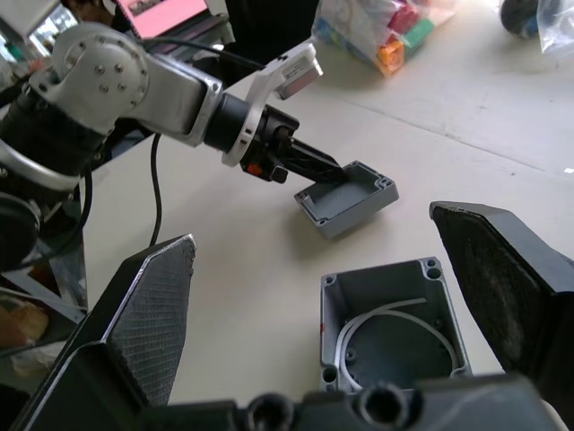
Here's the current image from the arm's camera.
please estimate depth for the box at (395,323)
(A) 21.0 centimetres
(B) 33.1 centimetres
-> (A) 21.0 centimetres
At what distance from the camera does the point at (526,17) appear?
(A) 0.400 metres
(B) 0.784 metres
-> (A) 0.400 metres
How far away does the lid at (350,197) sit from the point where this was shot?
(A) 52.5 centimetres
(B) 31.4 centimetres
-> (B) 31.4 centimetres
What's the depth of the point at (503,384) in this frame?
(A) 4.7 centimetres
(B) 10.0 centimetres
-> (A) 4.7 centimetres
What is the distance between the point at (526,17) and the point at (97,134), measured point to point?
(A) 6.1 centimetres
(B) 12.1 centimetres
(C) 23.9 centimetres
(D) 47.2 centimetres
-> (D) 47.2 centimetres
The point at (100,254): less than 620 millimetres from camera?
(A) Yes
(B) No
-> (A) Yes
